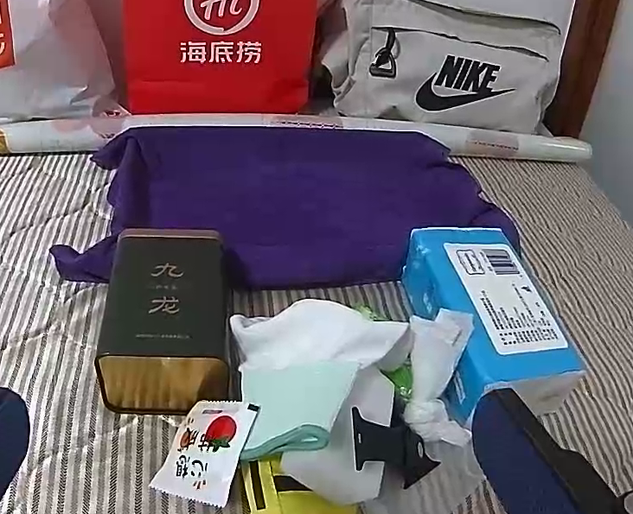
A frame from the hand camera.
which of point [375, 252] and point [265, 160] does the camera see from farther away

Point [265, 160] sits farther back.

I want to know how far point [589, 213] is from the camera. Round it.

Approximately 0.61 m.

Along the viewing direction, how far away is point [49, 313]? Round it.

The camera is 0.37 m from point [49, 313].

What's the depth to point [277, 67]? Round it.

Roughly 0.61 m from the viewpoint.

